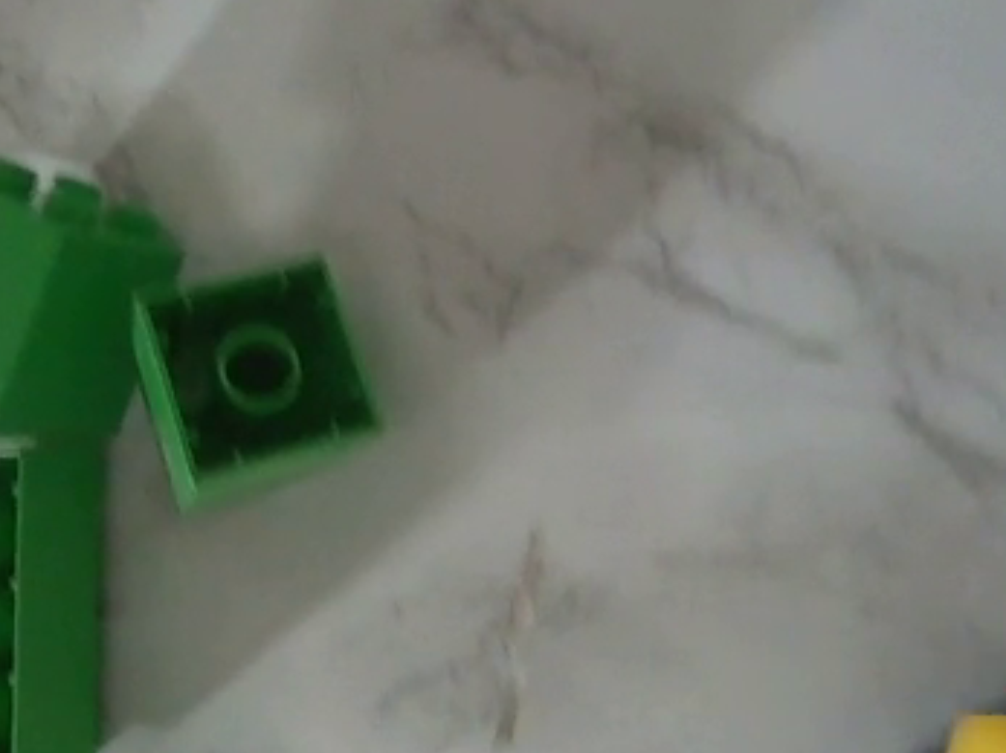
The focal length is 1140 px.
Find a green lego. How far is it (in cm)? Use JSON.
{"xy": [256, 392], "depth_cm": 18.3}
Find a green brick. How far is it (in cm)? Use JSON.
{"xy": [13, 322], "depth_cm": 18.9}
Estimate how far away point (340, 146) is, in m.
0.201
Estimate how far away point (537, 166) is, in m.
0.185
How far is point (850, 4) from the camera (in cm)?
16.5
